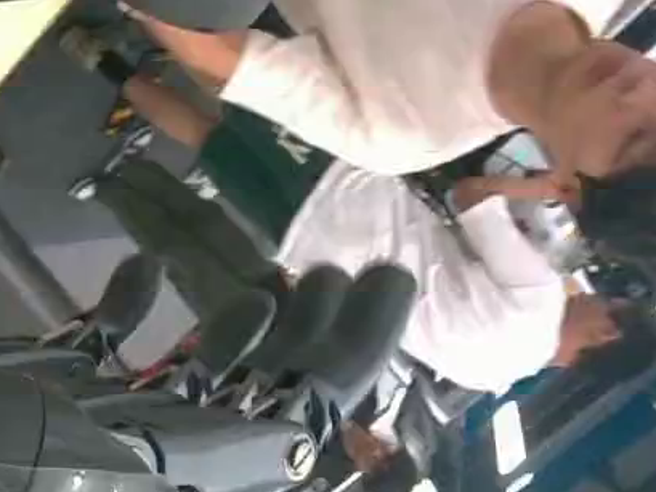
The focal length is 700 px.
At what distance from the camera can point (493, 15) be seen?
0.772 m

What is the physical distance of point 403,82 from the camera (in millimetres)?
815

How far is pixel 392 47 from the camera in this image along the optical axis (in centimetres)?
81.1

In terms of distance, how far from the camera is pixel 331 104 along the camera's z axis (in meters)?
0.833

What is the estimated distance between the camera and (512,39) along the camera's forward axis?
2.495ft

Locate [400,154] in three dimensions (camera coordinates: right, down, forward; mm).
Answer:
(85, -111, 852)

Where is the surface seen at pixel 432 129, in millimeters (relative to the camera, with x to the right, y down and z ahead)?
(119, -136, 822)

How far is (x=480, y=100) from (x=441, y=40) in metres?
0.079

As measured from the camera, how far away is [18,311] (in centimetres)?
137.6

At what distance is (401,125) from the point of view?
82.9cm

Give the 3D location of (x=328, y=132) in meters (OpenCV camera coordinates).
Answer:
(-0.002, -0.139, 0.849)

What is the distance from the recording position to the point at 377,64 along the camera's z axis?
0.822 metres

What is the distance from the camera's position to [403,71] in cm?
81.2
